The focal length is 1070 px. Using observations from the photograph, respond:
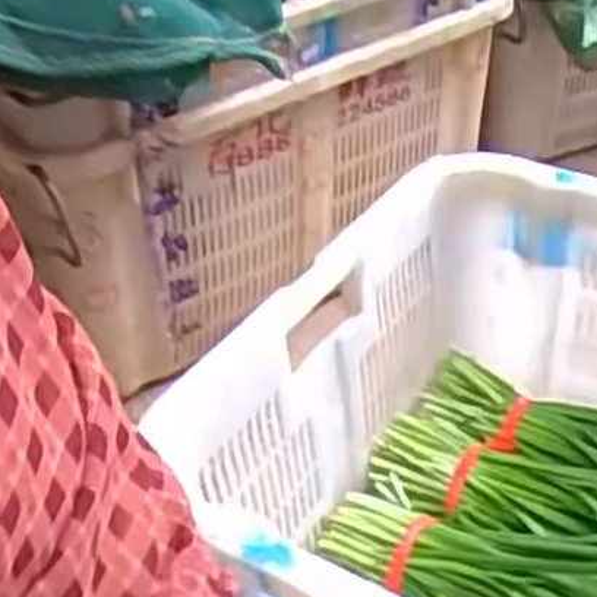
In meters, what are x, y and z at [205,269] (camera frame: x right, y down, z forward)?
(-0.108, -0.034, 1.243)

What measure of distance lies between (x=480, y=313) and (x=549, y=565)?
0.289 metres

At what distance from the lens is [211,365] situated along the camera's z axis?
2.398 ft

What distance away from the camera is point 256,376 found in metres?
0.764

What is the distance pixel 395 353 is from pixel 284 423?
0.617ft

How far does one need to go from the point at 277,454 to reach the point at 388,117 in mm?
626

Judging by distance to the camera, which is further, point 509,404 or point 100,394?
point 509,404

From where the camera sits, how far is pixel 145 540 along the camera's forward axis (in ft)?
1.146

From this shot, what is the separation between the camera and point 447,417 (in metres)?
0.981

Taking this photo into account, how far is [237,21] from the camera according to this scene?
0.980m

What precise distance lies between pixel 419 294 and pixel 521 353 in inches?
4.63

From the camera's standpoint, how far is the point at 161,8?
36.37 inches

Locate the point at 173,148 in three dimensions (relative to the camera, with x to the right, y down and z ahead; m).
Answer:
(-0.131, -0.157, 1.108)

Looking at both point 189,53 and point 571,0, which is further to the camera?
point 571,0

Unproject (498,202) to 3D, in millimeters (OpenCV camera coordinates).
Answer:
(174, -84, 926)

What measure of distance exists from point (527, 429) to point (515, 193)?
0.686ft

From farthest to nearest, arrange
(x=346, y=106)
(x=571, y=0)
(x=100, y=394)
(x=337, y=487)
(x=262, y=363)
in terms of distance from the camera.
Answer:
(x=571, y=0) → (x=346, y=106) → (x=337, y=487) → (x=262, y=363) → (x=100, y=394)

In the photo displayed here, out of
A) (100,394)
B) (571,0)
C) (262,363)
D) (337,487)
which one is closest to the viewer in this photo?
(100,394)

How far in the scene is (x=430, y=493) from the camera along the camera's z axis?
90.4 cm

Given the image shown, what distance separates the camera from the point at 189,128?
1101 millimetres

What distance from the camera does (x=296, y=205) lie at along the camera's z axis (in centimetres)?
128.9

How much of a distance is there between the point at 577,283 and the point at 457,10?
48.1 centimetres

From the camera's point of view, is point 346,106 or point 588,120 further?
point 588,120
